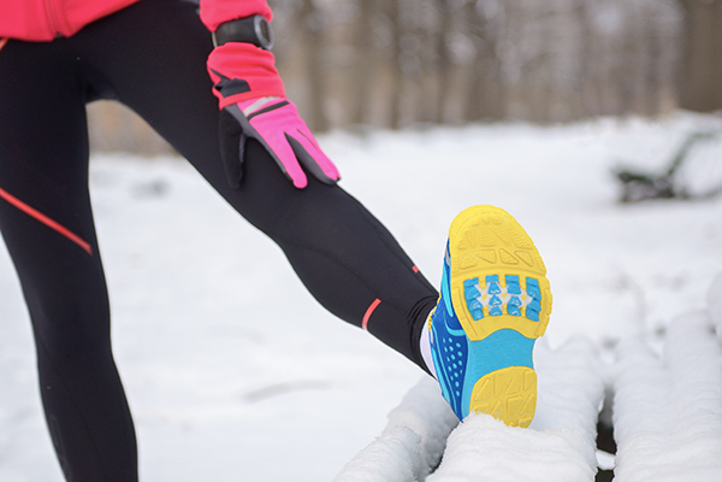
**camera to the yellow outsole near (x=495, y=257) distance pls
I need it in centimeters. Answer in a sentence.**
The depth at the yellow outsole near (x=495, y=257) is 92.9 cm.

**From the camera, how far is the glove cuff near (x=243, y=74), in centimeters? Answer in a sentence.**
Measured from the camera, the glove cuff near (x=243, y=74) is 102.4 cm away.

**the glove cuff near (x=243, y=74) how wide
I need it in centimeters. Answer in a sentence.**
For the glove cuff near (x=243, y=74), the width is 9.8 cm.

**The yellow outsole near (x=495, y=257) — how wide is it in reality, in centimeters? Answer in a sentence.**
Edge to edge, the yellow outsole near (x=495, y=257) spans 10.8 cm.

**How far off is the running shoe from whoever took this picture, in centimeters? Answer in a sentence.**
Relative to the camera, the running shoe sits at a depth of 91.7 cm.

